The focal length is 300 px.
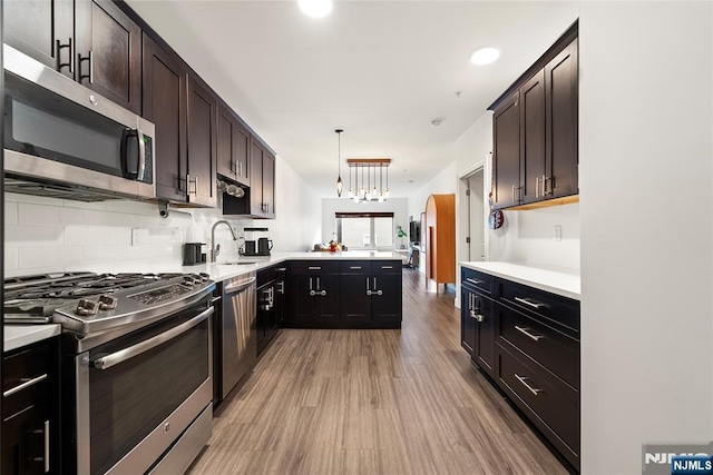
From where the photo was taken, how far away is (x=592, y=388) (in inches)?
42.1

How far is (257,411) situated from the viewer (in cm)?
202

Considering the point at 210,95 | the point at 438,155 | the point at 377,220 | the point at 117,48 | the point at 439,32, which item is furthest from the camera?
the point at 377,220

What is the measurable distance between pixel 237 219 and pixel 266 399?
2520mm

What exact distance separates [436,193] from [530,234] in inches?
190

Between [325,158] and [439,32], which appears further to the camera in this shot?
[325,158]

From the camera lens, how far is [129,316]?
1.05 meters

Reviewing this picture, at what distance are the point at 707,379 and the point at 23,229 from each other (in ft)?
8.13

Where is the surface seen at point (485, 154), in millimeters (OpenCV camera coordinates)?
(1619, -1051, 3721)

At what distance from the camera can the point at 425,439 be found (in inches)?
67.7

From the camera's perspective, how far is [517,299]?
1.89 m

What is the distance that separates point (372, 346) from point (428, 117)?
276 cm

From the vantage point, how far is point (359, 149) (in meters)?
5.01

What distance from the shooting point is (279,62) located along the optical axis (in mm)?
2434

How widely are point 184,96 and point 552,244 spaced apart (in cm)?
318

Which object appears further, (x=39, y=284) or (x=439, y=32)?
(x=439, y=32)

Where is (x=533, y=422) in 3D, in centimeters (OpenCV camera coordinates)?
(104, 109, 174)

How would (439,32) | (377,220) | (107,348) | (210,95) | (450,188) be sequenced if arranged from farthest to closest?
1. (377,220)
2. (450,188)
3. (210,95)
4. (439,32)
5. (107,348)

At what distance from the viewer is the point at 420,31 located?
80.2 inches

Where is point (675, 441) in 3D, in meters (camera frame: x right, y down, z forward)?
(0.81, 0.52, 0.75)

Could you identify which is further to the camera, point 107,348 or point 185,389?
point 185,389

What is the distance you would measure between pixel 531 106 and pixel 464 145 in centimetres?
221

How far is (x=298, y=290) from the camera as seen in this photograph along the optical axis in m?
3.81
